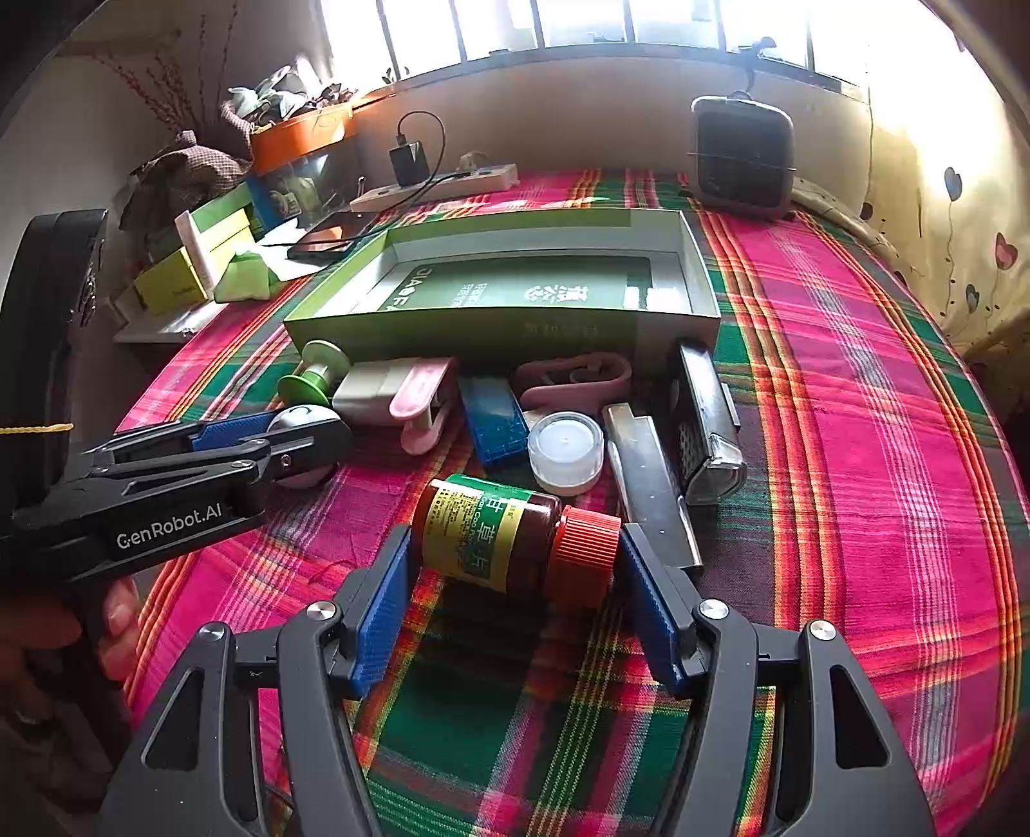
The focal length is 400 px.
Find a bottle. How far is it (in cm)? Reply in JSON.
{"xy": [506, 539], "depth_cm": 10.1}
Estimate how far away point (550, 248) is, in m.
0.28
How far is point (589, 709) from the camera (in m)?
0.09
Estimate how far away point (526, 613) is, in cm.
11.6
